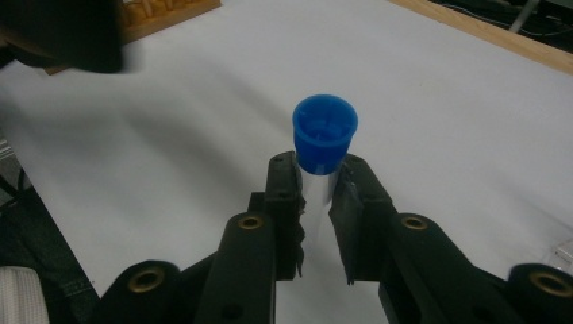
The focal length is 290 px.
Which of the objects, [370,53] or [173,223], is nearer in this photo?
[173,223]

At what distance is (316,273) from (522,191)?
0.193m

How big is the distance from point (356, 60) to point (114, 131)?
0.911ft

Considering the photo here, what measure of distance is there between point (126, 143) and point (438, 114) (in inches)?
12.13

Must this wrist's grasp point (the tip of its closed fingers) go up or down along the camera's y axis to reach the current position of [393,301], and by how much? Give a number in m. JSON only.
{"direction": "down", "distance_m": 0.027}

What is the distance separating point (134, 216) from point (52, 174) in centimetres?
9.0

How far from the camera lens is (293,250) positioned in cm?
7.9

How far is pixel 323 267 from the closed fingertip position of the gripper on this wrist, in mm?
117

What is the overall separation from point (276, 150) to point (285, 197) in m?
0.193

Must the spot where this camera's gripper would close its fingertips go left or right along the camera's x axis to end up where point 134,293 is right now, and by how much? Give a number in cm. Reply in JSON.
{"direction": "left", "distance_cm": 3.7}

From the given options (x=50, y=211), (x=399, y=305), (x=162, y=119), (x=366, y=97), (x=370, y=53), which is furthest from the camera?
(x=370, y=53)

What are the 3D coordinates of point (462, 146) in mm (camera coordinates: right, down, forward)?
(167, -14, 276)

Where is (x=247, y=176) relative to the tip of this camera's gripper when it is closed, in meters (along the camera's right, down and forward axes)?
(-0.041, 0.006, 0.138)

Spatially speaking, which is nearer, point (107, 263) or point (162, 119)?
point (107, 263)

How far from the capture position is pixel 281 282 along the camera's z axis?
0.653ft

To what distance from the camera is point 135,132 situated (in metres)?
0.277

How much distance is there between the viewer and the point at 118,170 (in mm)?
251

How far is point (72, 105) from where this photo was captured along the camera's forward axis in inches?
11.70

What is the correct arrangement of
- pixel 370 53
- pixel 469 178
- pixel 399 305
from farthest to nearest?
pixel 370 53 → pixel 469 178 → pixel 399 305

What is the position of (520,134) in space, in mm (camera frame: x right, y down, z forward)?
(232, -27, 287)

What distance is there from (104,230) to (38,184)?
3.13 inches

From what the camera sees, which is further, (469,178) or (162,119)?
(162,119)

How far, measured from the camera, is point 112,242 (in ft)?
0.697

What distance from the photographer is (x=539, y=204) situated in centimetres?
24.0

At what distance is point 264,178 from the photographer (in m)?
0.250

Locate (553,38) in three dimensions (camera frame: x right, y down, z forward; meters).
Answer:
(1.366, -0.630, 1.496)

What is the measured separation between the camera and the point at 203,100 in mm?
307
